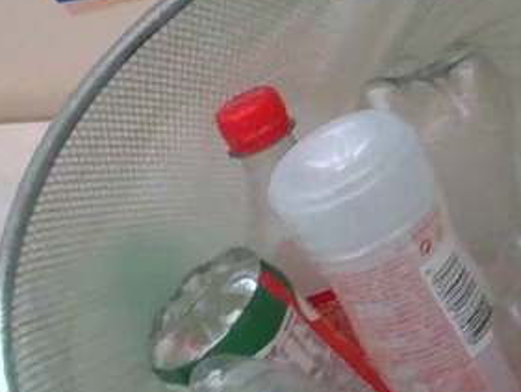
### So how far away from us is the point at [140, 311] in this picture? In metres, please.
0.294 m from the camera.

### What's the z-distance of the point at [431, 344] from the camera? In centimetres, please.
About 25.6 cm from the camera.

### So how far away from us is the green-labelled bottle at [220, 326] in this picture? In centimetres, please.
The camera is 26.1 cm from the green-labelled bottle at [220, 326].

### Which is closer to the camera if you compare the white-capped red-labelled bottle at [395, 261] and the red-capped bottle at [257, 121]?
The white-capped red-labelled bottle is closer to the camera.

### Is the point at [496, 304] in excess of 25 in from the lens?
no

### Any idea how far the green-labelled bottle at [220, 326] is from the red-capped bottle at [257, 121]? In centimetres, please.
roughly 8.9 cm

